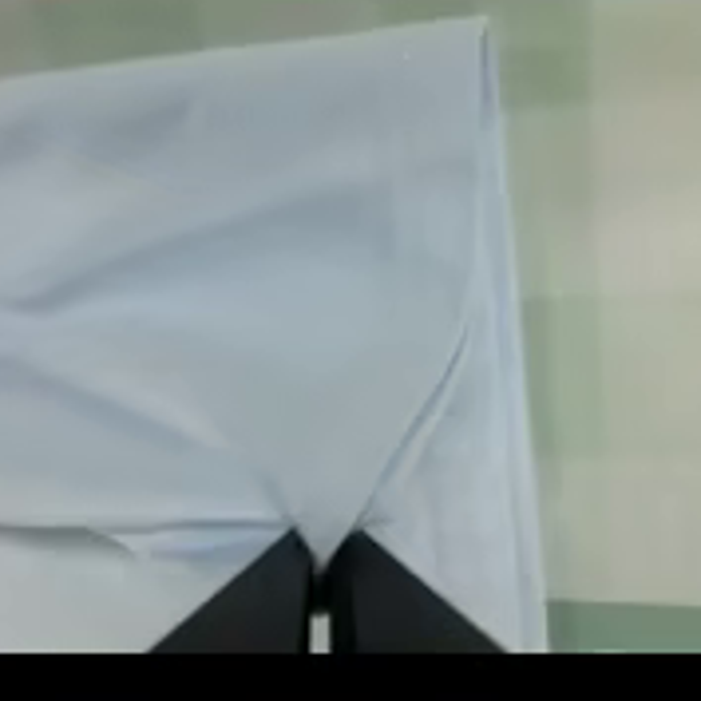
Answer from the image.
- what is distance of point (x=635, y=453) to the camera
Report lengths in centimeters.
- 21.7 cm.
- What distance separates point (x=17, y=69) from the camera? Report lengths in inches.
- 8.4 in.
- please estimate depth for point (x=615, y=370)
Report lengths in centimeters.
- 21.1 cm.
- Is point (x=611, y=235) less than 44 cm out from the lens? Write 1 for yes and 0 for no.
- 1
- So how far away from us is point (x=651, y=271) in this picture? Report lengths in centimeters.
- 20.0 cm.
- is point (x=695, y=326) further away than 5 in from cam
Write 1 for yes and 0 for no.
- 1
